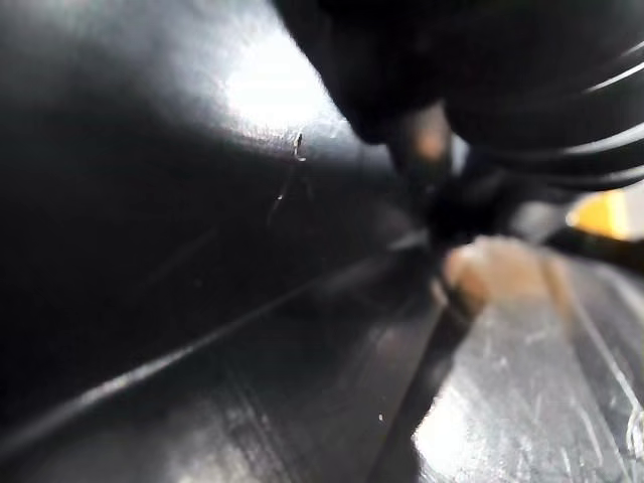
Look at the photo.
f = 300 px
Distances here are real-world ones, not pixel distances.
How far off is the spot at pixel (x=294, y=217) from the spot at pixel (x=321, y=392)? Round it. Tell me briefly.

I get 0.04 m.

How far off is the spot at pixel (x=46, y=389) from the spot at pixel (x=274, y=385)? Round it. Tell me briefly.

I get 0.04 m.

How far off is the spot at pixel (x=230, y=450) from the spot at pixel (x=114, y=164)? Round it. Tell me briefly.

I get 0.06 m.

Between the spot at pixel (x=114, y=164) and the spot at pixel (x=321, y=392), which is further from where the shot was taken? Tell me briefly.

The spot at pixel (x=321, y=392) sits farther back.

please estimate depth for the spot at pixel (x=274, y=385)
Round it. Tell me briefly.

0.07 m or so.

